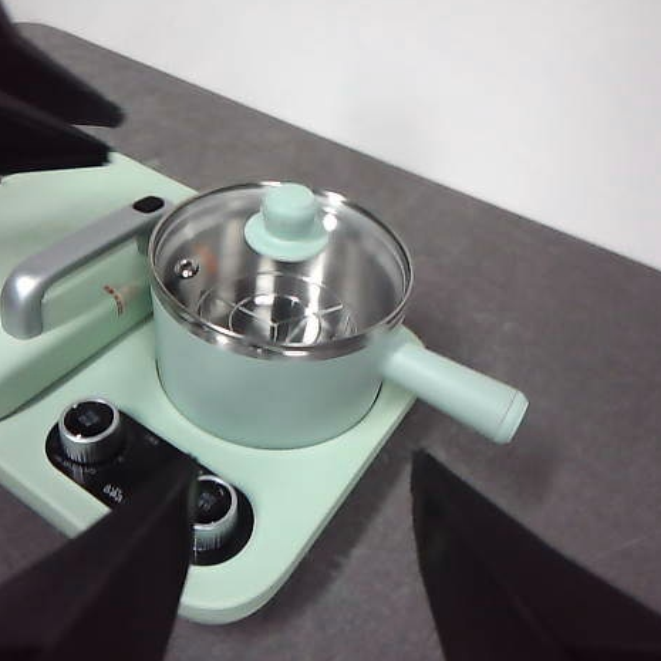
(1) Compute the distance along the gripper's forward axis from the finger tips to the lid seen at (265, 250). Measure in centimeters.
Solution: 24.1 cm
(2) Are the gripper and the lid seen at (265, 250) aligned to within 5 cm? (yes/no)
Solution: yes
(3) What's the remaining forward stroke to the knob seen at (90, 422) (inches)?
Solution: 8.3 in
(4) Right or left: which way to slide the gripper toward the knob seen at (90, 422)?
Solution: left
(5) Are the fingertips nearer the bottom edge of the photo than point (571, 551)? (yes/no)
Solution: no
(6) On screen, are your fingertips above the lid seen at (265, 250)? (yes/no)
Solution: no
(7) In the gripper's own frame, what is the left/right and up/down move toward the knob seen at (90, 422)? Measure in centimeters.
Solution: left 11.9 cm, down 11.1 cm
